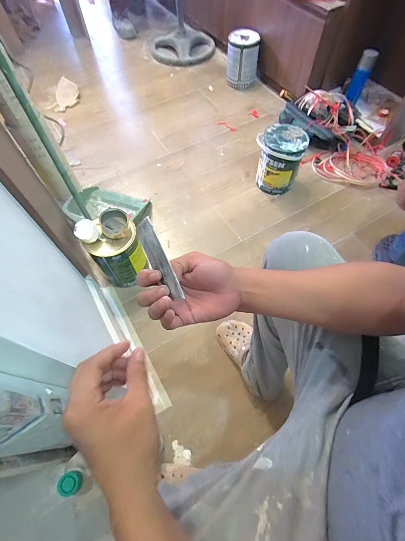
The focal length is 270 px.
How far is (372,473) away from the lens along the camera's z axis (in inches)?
10.47

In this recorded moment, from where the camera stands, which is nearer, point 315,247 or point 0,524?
point 315,247

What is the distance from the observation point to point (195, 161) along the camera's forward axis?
1.292m

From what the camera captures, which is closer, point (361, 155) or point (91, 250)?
point (91, 250)

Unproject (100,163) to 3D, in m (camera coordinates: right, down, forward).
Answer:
(-0.480, -0.494, 1.305)

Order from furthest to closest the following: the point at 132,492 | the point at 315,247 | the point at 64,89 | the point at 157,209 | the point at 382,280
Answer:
1. the point at 64,89
2. the point at 157,209
3. the point at 315,247
4. the point at 382,280
5. the point at 132,492

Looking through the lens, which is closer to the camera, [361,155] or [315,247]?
[315,247]

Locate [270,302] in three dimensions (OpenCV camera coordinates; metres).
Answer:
(0.095, 0.046, 0.367)

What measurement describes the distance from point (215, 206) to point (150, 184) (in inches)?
12.11

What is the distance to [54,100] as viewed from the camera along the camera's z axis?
5.209ft

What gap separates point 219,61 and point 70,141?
1.089 meters

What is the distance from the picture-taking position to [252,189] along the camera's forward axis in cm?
119.9

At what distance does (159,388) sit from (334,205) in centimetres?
100.9

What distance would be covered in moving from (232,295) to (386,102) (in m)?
1.602

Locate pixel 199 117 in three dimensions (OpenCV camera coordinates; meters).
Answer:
(-0.012, -0.807, 1.483)

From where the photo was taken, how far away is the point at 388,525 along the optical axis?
0.754 ft

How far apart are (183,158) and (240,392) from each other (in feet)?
3.414

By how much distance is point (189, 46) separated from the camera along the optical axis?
178.9cm

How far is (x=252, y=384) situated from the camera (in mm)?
712

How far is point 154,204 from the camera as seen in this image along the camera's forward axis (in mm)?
1160

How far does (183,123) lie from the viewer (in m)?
1.452

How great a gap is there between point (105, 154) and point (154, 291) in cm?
122.6

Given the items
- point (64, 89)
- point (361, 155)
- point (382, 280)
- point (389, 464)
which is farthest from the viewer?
point (64, 89)
